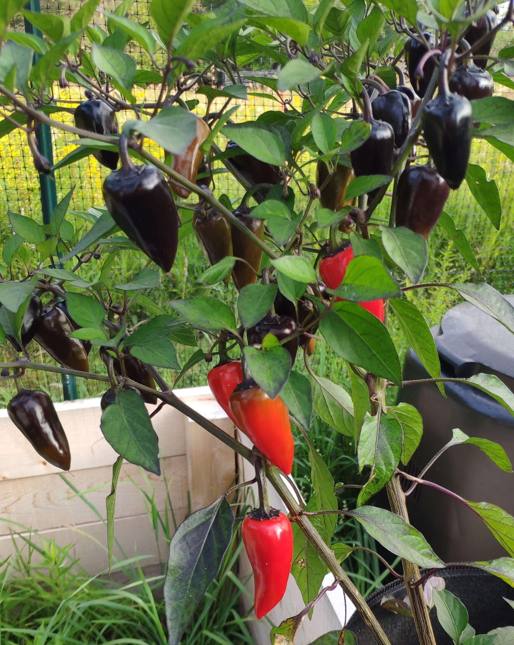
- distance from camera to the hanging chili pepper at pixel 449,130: 37 centimetres.
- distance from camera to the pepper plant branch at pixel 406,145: 43 centimetres.
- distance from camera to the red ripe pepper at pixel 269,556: 50 centimetres.
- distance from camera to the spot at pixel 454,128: 37 centimetres.
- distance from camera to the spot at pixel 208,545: 49 centimetres.
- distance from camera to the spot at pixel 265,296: 42 centimetres.
